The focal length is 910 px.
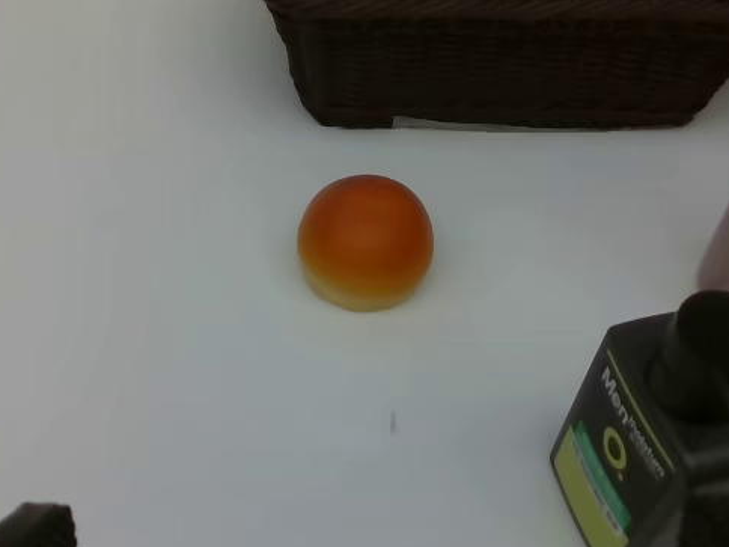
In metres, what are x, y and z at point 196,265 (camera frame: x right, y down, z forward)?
(-0.085, -0.004, 0.464)

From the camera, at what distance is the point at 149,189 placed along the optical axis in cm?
49.5

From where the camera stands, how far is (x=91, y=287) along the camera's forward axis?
0.451 meters

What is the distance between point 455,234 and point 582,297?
0.073m

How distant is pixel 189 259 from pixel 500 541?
0.679 ft

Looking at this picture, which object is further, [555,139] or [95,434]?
[555,139]

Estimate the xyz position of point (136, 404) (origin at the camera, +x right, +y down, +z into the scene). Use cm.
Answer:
(-10.3, 5.9, 41.1)

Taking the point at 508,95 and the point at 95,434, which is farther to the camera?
the point at 508,95

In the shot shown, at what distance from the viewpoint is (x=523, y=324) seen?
0.452 m

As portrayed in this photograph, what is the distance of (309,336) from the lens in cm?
44.0

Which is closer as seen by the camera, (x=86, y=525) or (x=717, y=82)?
(x=86, y=525)

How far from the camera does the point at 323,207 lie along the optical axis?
43.3 cm

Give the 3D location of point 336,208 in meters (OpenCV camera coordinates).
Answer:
(-0.013, -0.030, 0.428)

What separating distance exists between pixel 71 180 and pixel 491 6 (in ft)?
0.781

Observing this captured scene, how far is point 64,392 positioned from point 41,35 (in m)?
0.264

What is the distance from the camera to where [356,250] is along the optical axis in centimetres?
42.2

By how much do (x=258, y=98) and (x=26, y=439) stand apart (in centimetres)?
24.6

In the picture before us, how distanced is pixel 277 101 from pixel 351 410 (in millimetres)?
215

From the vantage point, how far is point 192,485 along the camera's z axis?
0.387m

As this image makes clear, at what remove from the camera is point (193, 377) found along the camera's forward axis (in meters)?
0.422

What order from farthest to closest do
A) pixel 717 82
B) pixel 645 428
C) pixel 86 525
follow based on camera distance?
pixel 717 82, pixel 86 525, pixel 645 428

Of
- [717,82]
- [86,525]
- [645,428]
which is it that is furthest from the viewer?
[717,82]

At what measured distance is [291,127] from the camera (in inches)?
20.96
